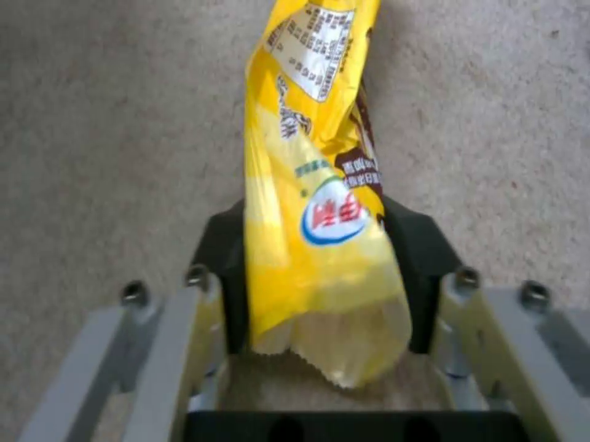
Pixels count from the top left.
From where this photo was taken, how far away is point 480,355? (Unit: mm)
~72 mm
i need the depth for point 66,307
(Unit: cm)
~11.0 cm
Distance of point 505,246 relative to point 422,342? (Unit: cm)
~7.5 cm
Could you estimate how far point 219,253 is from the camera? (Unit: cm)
~9.3 cm
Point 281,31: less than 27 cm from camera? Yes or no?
Yes
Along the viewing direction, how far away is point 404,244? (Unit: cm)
~9.7 cm
